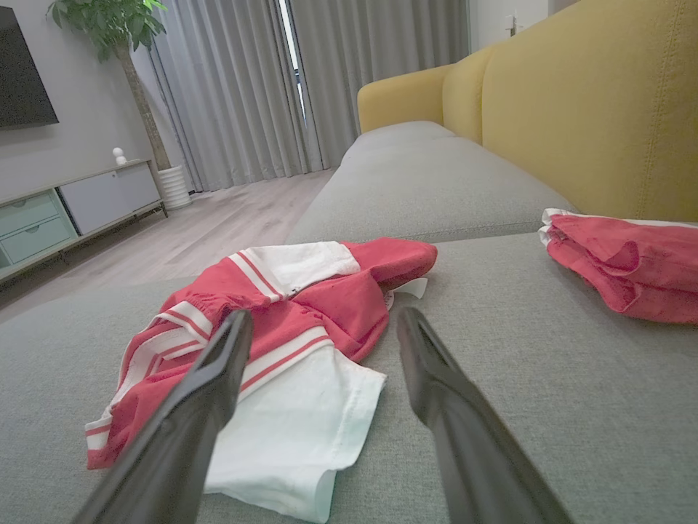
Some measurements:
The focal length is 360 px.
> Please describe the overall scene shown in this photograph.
The photograph shows a living room viewed from low above a grey seat cushion, with a yellow backrest on the right. Red and white fabric items lie on the cushion in front of two dark gripper fingers. Grey curtains, a potted plant, a low cabinet and part of a dark wall-mounted screen are visible in the background.
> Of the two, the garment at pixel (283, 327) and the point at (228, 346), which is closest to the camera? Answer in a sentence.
From the camera's viewpoint, the closer of the garment at pixel (283, 327) and the point at (228, 346) is the point at (228, 346).
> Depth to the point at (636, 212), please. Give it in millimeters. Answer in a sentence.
From the viewpoint of this photo, the point at (636, 212) is 572 mm away.
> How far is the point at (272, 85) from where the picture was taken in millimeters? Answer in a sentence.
Along the camera's viewing axis, the point at (272, 85) is 3572 mm out.
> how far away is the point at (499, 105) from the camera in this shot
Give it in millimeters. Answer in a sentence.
The point at (499, 105) appears at a camera distance of 1260 mm.
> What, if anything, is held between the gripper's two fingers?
Nothing appears to be gripped.
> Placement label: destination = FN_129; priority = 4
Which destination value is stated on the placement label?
The stated destination is FN_129.
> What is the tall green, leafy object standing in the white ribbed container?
It is a potted plant with a tall trunk.
